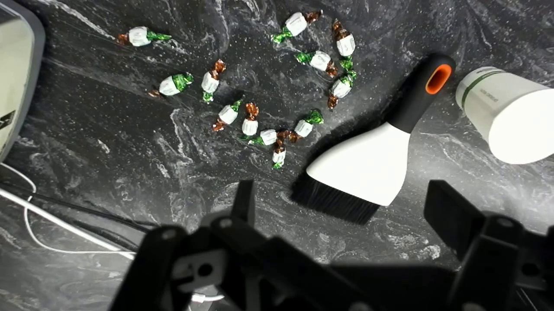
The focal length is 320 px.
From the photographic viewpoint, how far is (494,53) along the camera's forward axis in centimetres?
39.2

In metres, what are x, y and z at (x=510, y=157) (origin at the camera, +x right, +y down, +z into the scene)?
(0.250, 0.001, 0.345)

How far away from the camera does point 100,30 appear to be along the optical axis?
0.37 meters

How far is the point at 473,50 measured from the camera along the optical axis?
15.36 inches

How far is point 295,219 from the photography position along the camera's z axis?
1.806 feet

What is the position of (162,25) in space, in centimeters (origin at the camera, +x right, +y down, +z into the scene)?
(-13.6, -15.3, 37.0)

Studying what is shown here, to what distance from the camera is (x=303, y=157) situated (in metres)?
0.48

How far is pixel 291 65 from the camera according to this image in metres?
0.40

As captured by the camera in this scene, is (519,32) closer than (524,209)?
Yes

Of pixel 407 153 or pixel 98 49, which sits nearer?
pixel 98 49

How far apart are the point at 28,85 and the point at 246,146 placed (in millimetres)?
280

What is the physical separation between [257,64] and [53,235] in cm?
48.8

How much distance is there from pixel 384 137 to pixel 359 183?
0.08 meters

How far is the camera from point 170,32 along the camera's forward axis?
37.4cm

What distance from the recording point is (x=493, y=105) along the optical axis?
1.105ft

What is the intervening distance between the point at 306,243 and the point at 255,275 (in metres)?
0.51

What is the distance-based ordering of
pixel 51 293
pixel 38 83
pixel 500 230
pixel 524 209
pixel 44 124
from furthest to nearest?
pixel 51 293 → pixel 524 209 → pixel 44 124 → pixel 38 83 → pixel 500 230

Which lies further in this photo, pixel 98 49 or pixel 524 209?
pixel 524 209

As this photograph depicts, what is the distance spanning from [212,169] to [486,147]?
1.348 feet

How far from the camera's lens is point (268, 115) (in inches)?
17.22

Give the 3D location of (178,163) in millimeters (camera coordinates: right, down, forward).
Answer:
(-152, 10, 481)

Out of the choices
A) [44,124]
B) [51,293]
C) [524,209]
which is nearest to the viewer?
[44,124]

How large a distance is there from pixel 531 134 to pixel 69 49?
53.0 centimetres
